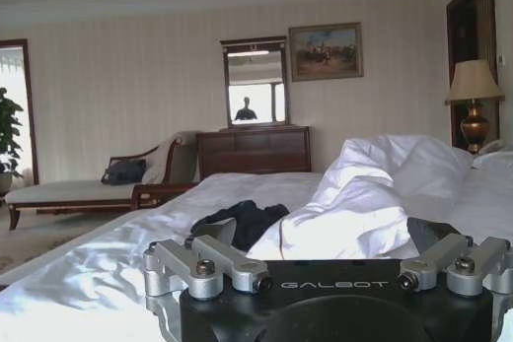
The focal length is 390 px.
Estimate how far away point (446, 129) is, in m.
4.28
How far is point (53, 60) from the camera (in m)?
4.50
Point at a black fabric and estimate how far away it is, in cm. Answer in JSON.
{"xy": [125, 171], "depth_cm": 395.3}
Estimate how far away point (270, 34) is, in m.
4.35
